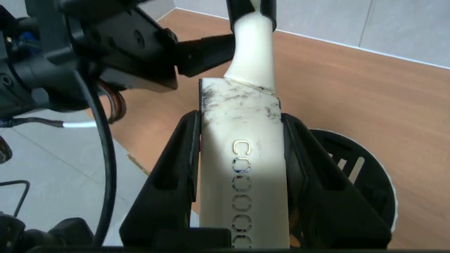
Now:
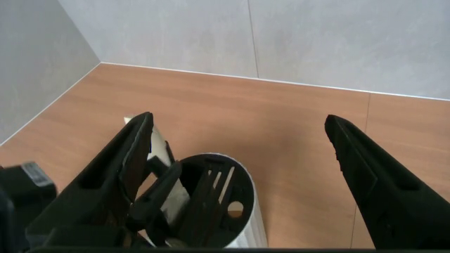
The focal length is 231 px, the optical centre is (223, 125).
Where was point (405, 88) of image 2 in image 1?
out of view
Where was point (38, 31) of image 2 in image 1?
out of view
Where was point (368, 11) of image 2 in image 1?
out of view
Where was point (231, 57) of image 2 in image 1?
[333, 17]
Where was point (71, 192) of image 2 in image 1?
on the gripper
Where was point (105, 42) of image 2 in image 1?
out of view
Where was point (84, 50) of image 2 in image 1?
out of view
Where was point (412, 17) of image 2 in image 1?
out of view
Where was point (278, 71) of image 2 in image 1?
[390, 42]
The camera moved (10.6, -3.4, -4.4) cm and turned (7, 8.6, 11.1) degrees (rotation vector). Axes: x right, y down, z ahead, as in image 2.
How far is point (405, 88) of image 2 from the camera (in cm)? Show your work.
Same point in image 1: out of view, so can't triangulate
Depth by eye: about 51.4 cm
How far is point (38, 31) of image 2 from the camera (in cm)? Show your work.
Same point in image 1: out of view, so can't triangulate
Depth by eye: about 76.9 cm
